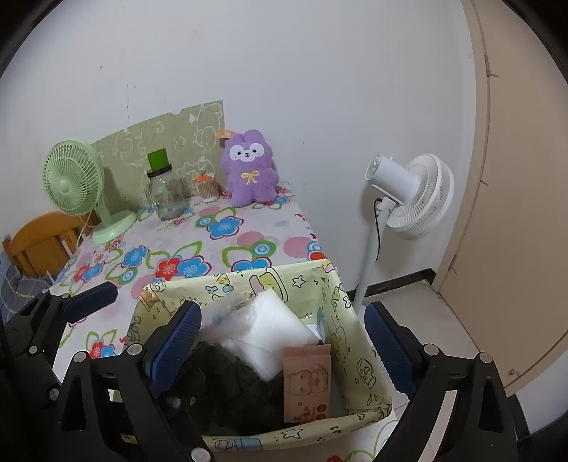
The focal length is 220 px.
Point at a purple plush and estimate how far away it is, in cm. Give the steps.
Position in the image: (247, 156)
Edges: (225, 173), (271, 163)
Apparent size = √((271 - 225)² + (173 - 163)²) = 47 px
Physical size ≈ 12.2 cm
Distance = focal length × physical size / apparent size = 220 × 12.2 / 47 = 57.1 cm
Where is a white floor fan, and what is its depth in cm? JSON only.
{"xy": [419, 189], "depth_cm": 52.5}
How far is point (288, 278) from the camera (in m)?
0.208
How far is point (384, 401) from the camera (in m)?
0.099
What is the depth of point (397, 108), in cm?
57.3
